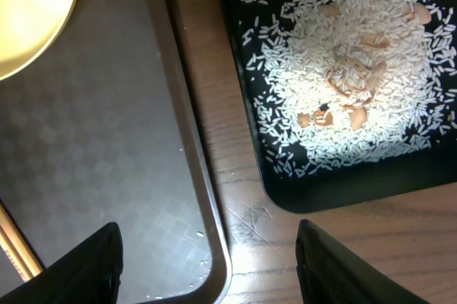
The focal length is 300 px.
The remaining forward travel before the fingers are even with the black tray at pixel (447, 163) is 106 mm.
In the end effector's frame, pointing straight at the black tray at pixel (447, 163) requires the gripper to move down.
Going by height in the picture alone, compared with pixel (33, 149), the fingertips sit lower.
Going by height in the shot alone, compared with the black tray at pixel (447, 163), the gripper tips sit lower.
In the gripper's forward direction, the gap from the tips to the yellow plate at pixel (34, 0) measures 155 mm.
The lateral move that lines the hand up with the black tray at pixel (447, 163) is 168 mm to the right.
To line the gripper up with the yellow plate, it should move 120 mm to the left and 75 mm up.
